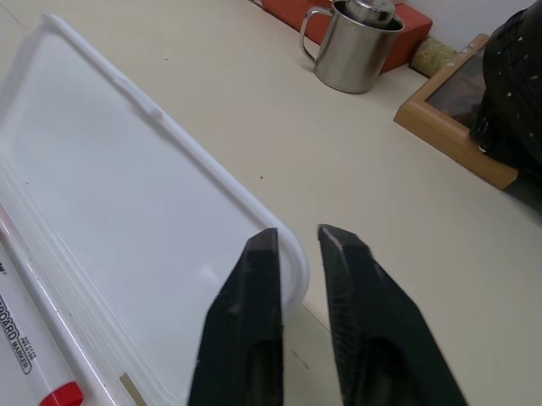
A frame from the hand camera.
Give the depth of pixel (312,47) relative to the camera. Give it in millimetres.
426 millimetres.
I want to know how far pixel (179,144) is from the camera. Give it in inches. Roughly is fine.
6 inches.
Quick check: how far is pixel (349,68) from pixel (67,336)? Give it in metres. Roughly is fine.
0.34 metres.
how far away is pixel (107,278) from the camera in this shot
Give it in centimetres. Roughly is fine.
15 centimetres.
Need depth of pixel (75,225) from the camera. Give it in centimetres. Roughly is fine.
16 centimetres.
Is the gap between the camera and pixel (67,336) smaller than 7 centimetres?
No.
